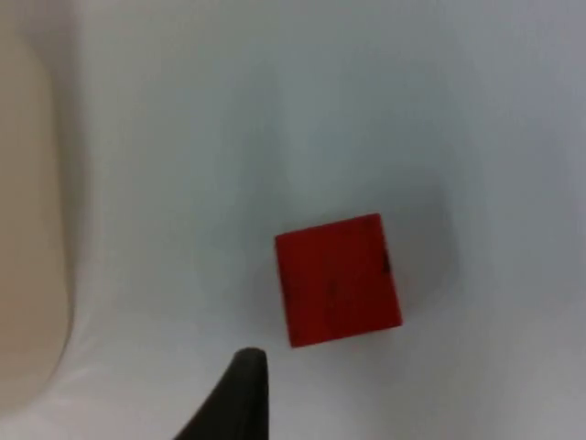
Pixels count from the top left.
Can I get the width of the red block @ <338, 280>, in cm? 4.7 cm
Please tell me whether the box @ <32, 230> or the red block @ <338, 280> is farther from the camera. the box
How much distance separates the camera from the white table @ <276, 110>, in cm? 31.0 cm
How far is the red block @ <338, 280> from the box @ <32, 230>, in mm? 153 mm
